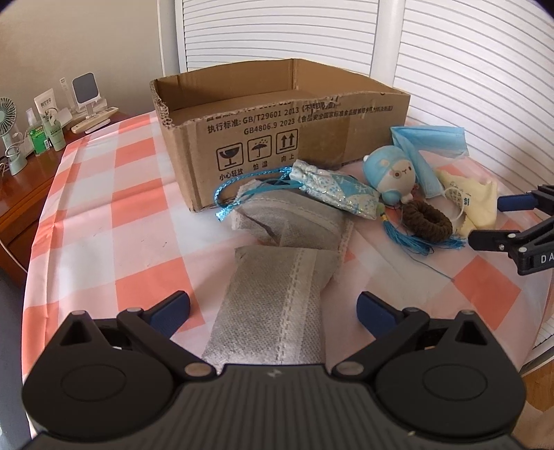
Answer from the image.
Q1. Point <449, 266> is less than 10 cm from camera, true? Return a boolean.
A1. False

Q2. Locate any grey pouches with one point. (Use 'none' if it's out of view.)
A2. <277, 298>

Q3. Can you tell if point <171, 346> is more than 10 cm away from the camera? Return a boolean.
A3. False

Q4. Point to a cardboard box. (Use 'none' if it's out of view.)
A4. <277, 138>

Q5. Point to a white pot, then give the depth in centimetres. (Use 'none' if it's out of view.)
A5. none

